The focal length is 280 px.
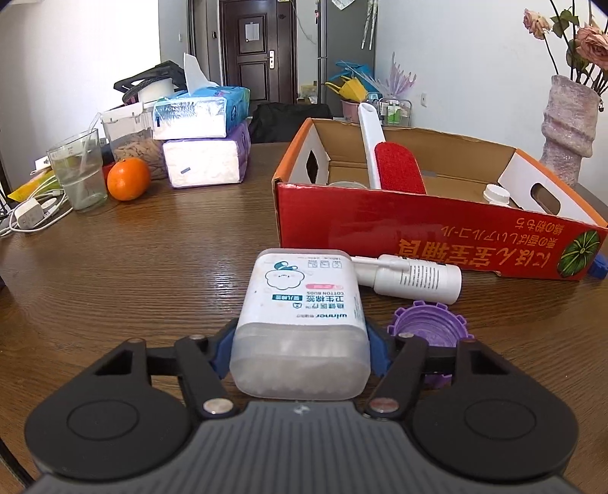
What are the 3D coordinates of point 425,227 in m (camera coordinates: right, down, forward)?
(0.084, -0.018, 0.183)

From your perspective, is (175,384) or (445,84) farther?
(445,84)

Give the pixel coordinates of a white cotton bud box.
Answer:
(300, 300)

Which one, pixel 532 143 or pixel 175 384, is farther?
pixel 532 143

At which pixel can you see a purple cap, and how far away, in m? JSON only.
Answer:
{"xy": [429, 327], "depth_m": 0.152}

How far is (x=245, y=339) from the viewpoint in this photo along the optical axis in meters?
0.110

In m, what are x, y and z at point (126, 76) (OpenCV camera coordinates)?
(-1.571, -1.578, 1.796)

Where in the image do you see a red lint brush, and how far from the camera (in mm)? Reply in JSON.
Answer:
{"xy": [395, 167], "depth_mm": 262}

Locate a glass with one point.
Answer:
(78, 171)

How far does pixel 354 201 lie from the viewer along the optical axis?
0.583 feet

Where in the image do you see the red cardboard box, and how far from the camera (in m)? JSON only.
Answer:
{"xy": [418, 236], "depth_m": 0.188}

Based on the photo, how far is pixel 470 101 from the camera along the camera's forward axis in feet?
3.425

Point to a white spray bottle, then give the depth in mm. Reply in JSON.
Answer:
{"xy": [414, 279], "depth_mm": 172}

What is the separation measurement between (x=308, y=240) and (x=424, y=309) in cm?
9.3

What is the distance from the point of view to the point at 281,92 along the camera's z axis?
3.934 m

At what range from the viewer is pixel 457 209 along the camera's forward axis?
0.169 metres

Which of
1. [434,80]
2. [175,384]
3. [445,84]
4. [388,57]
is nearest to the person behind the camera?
[175,384]

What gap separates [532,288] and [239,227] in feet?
0.934

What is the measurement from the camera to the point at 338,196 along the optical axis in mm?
177

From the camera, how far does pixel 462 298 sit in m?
0.190

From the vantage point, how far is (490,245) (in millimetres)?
184

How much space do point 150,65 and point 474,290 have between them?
2.723 m

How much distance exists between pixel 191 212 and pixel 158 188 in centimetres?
10.8
